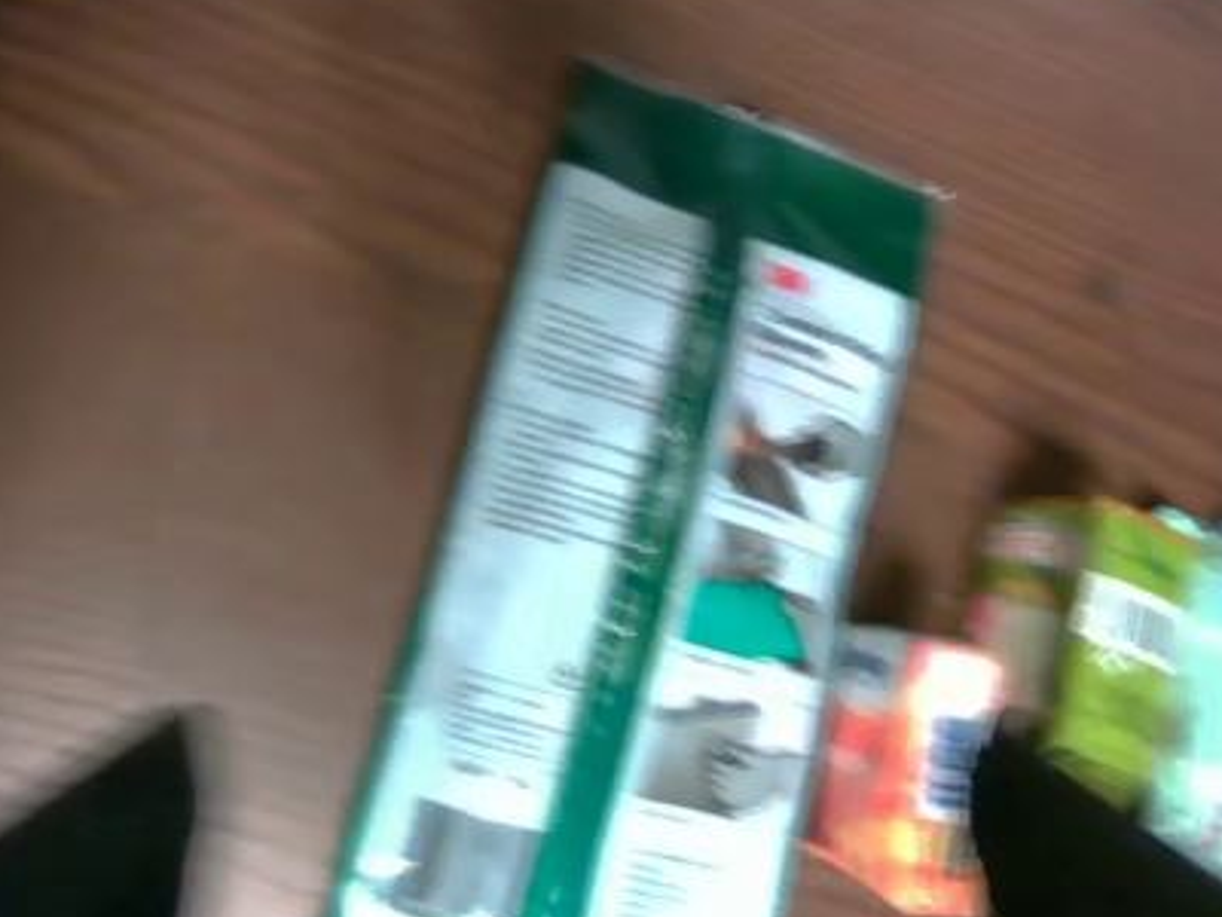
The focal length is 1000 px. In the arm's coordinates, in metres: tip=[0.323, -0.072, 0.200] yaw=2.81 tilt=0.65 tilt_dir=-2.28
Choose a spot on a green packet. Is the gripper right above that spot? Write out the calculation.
Green packet: pixel (575, 823)
Spot straight below the gripper: (375, 617)
Error right in the image ≈ 0.058 m
Error up in the image ≈ -0.058 m
Image right, in the arm's axes = (cos(yaw), sin(yaw)) = (cos(2.81), sin(2.81)) = (-0.946, 0.326)
Image up, in the arm's axes = (-sin(yaw), cos(yaw)) = (-0.326, -0.946)
Move = error right × image right + error up × image up = 0.058 × (-0.946, 0.326) + (-0.058) × (-0.326, -0.946) = (-0.036, 0.074) m
New position = tip + move = (0.323, -0.072) + (-0.036, 0.074) = (0.287, 0.002) m
Distance to move = √((-0.036)² + 0.074²) = 0.082 m
Lined up (within 0.02 m)? 0.082 ≥ 0.02, so no
